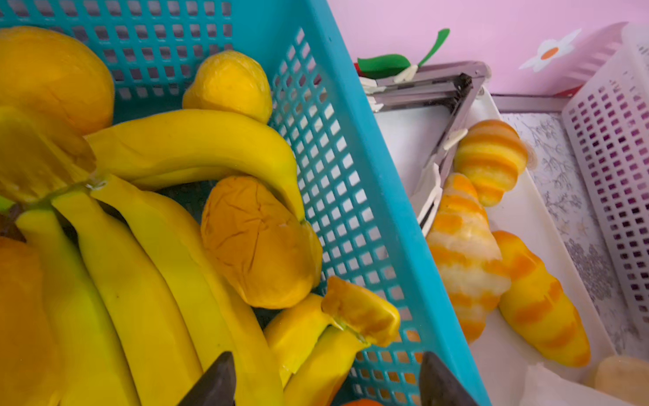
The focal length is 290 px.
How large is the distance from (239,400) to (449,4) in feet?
1.022

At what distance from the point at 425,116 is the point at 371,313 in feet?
0.809

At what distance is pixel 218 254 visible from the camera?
0.528ft

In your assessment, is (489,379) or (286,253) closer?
(286,253)

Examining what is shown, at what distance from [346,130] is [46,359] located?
0.170 m

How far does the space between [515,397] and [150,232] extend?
12.16 inches

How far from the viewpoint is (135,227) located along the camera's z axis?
0.163 m

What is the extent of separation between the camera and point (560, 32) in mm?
315

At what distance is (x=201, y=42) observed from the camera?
0.654ft

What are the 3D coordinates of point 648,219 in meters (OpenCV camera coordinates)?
(0.335, 0.016, 0.297)

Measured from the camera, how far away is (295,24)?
7.34 inches

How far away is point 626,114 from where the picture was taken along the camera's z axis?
313mm

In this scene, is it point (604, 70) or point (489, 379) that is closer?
point (489, 379)

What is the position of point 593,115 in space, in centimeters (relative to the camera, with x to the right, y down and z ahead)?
(32.4, -9.9, 34.6)

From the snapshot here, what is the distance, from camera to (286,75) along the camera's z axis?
20.4cm

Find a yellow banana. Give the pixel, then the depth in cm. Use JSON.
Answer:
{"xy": [175, 287], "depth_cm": 16.6}

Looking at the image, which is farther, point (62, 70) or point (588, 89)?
point (588, 89)

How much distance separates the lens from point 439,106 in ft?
1.050
